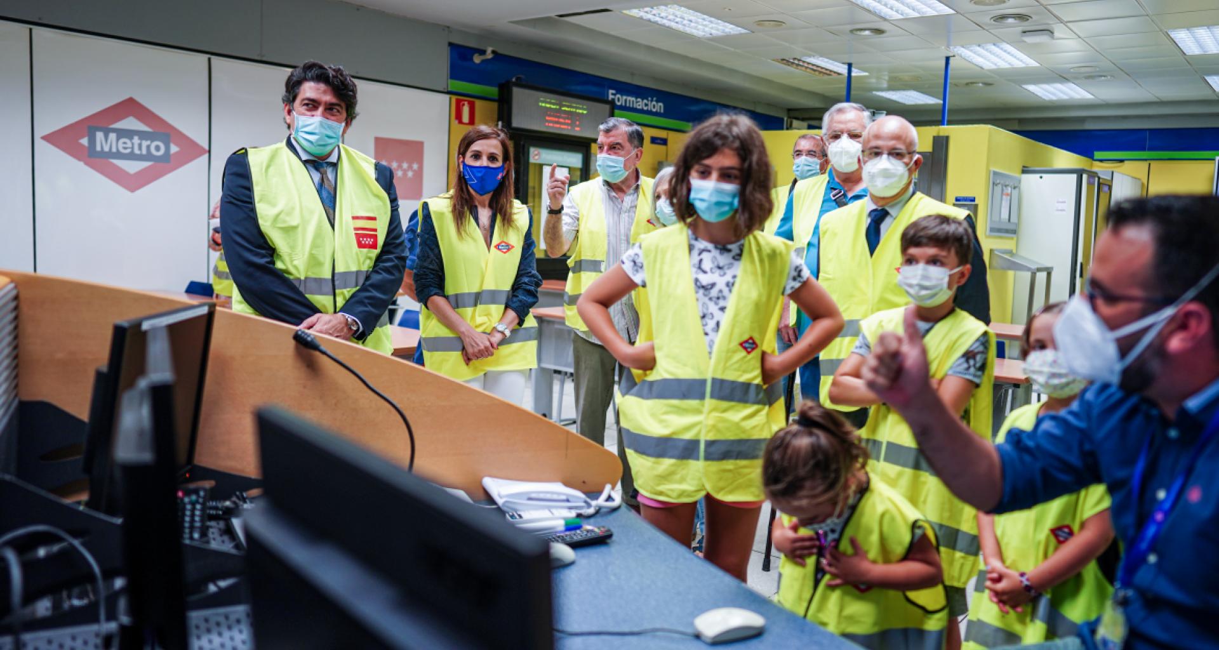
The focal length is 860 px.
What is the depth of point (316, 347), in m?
1.544
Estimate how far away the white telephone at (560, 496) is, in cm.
161.4
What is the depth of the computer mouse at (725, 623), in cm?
112.6
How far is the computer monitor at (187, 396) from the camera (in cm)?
104.6
